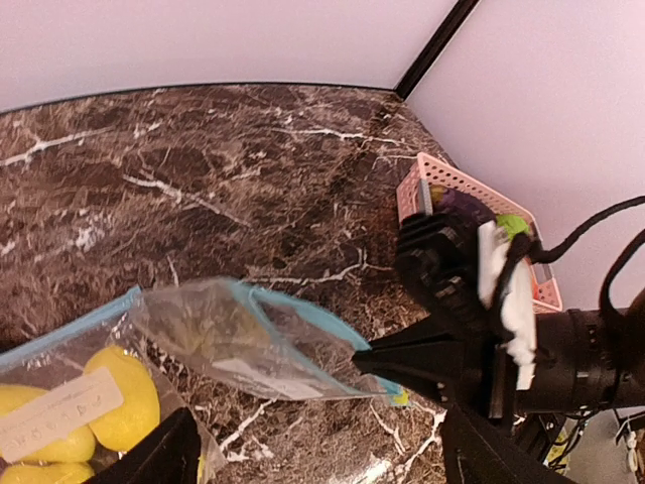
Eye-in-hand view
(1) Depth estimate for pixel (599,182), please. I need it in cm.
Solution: Approximately 51.3 cm.
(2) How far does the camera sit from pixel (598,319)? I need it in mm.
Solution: 136 mm or so.
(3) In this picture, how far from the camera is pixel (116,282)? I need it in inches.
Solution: Approximately 11.9 in.
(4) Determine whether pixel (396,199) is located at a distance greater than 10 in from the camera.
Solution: Yes
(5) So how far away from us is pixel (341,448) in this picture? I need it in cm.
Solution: The depth is 30.5 cm.
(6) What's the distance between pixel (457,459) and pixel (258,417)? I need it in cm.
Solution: About 25.3 cm.
